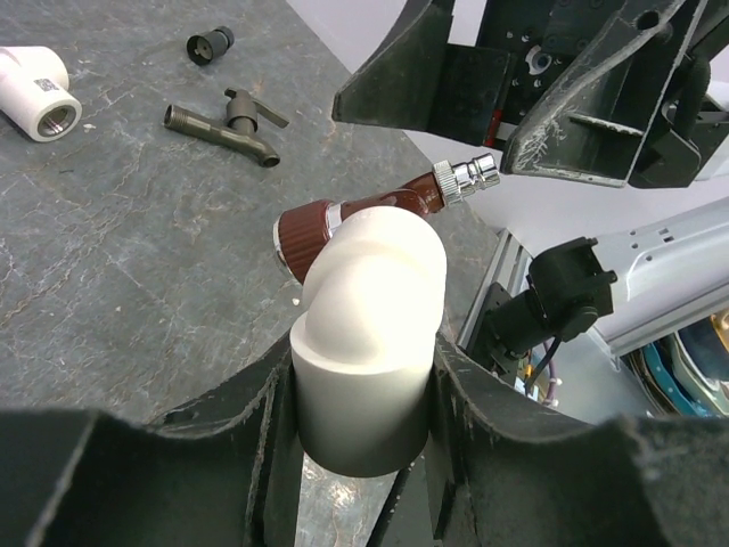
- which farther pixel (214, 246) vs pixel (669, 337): pixel (669, 337)
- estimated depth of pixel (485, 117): 24.1 cm
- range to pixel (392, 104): 23.1 cm
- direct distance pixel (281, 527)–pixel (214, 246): 28.4 cm
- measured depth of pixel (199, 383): 27.6 cm
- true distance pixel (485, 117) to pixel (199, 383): 23.0 cm
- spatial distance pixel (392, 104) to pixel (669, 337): 76.3 cm
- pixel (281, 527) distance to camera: 9.0 cm
